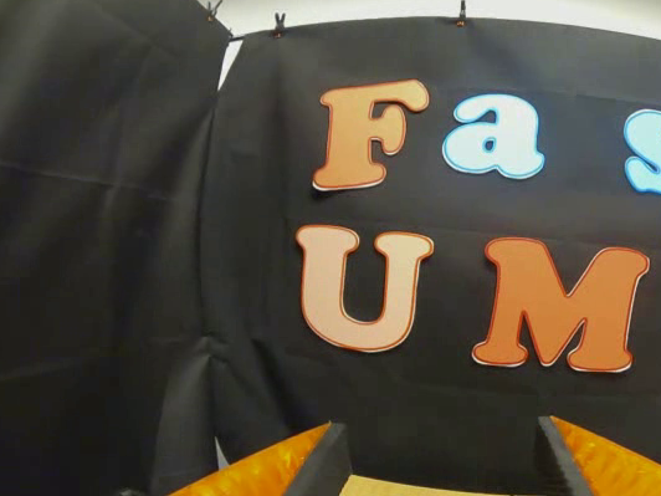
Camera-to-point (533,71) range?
The estimated depth of point (533,71) from the camera is 32.0 inches.
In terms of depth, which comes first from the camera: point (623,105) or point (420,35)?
Between point (623,105) and point (420,35), the lens is nearest to point (623,105).
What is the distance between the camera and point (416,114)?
In this image, the depth of point (416,114) is roughly 36.6 inches.
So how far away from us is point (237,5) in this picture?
Point (237,5) is at a depth of 51.0 inches.
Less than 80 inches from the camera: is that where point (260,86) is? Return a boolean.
true
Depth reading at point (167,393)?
The range from the camera to point (167,393) is 36.8 inches.
